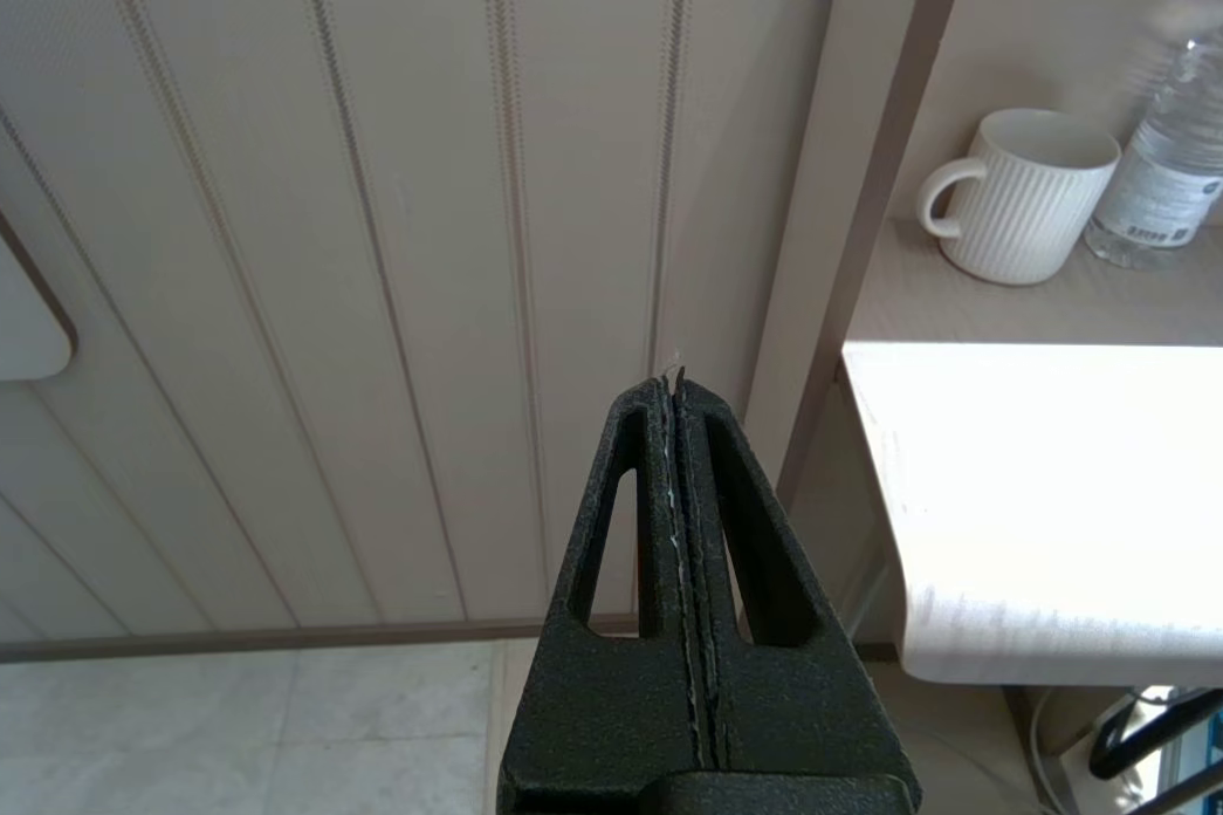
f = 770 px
Q1. If I'm looking through this camera, how far away is the mug @ x=1035, y=171? Reply in plain English.
A1. 49.6 cm from the camera.

Q2. What width must the gripper clear to close on the mug @ x=1035, y=171? Reply in plain English.
A2. Maybe 9.8 cm.

